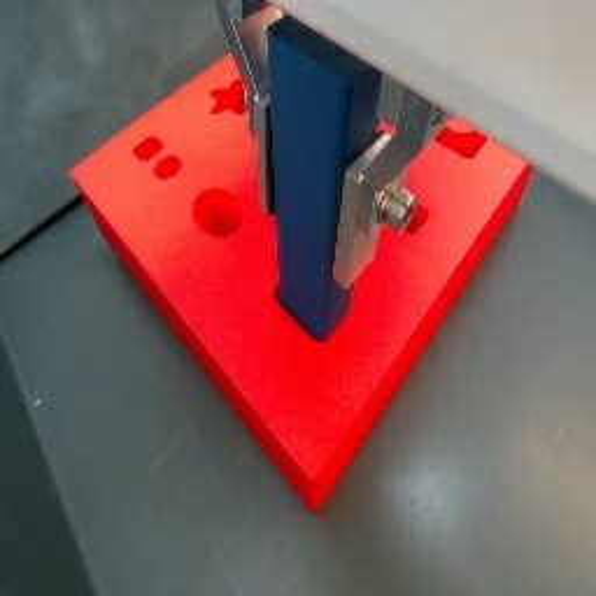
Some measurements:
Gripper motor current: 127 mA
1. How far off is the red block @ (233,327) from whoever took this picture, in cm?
18.7 centimeters.
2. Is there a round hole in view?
Yes, there is.
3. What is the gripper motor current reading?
The gripper motor current is 127 mA.
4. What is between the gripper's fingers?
A dark blue bar
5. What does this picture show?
A metal gripper holds a dark blue rectangular bar upright at a hole in a red block with variously shaped holes, on a grey surface.
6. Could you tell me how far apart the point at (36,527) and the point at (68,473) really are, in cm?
3.3 centimeters.
